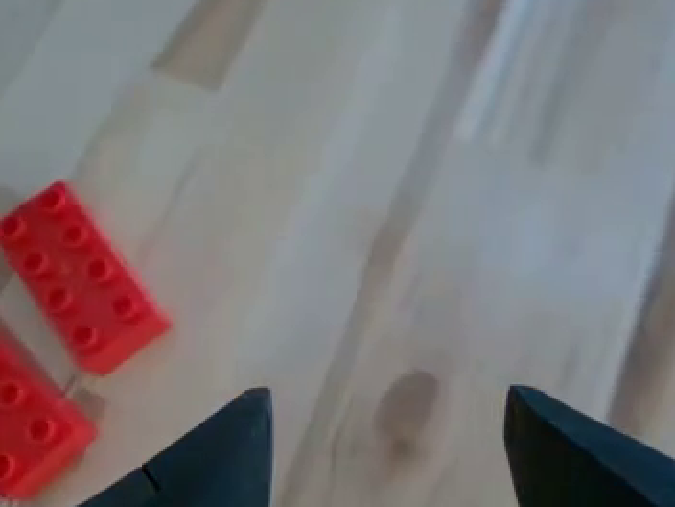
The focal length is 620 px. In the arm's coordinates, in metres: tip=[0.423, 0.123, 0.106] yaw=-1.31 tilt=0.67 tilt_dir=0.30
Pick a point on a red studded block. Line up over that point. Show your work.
Red studded block: at (16, 427)
Going straight down, the gripper lands at: (377, 458)
Error right in the picture ≈ -0.115 m
Error up in the picture ≈ 0.007 m
Picture right, in the arm's axes = (cos(yaw), sin(yaw)) = (cos(-1.31), sin(-1.31)) = (0.258, -0.966)
Picture up, in the arm's axes = (-sin(yaw), cos(yaw)) = (0.966, 0.258)
Move = error right × picture right + error up × picture up = -0.115 × (0.258, -0.966) + 0.007 × (0.966, 0.258) = (-0.023, 0.113) m
Target = tip + move = (0.423, 0.123) + (-0.023, 0.113) = (0.400, 0.236) m
Distance to move = √((-0.023)² + 0.113²) = 0.115 m
Already lined up (within 0.02 m)? 0.115 ≥ 0.02, so no
